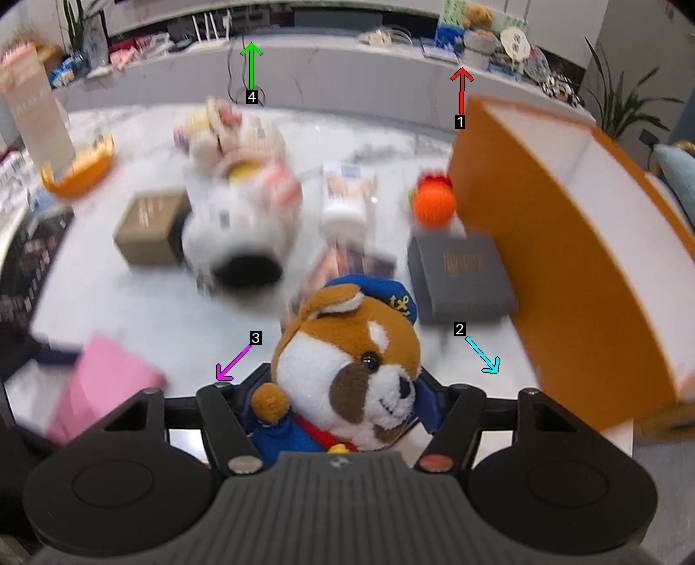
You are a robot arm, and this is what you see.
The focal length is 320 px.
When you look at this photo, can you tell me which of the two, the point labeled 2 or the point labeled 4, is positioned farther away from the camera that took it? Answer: the point labeled 4
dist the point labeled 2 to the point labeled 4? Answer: roughly 145.4 cm
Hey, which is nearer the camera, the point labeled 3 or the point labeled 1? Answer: the point labeled 3
